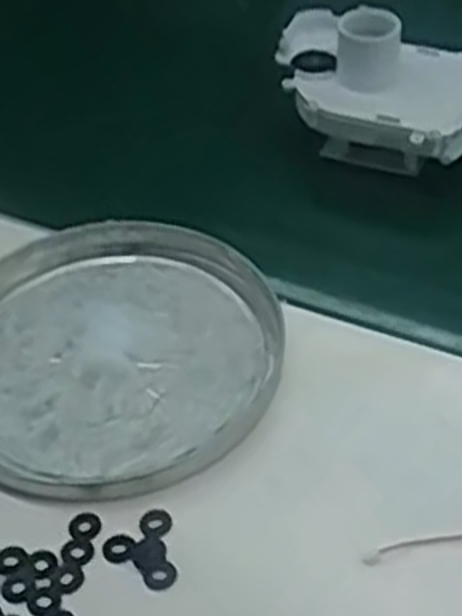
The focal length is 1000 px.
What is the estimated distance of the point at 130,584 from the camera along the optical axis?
0.311 m

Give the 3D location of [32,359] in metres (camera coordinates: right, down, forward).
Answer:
(-0.075, 0.021, 0.388)

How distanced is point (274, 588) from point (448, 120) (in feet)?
0.739

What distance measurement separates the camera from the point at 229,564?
0.315 meters

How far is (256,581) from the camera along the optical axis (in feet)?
1.013

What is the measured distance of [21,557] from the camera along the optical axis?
0.321 m

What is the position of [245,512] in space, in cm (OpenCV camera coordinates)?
(0.5, 6.9, 33.0)

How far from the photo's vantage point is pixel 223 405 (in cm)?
36.3

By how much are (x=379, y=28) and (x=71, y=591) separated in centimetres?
27.7

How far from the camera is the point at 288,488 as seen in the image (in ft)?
1.093

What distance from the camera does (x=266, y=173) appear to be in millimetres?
751

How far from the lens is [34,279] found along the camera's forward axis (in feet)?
1.374

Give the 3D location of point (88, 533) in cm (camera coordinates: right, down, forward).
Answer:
(-4.7, 7.5, 32.7)

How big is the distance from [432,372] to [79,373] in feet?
0.434

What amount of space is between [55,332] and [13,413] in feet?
0.136

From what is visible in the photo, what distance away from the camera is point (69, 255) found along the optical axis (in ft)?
1.384

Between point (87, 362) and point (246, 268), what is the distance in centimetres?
7.4
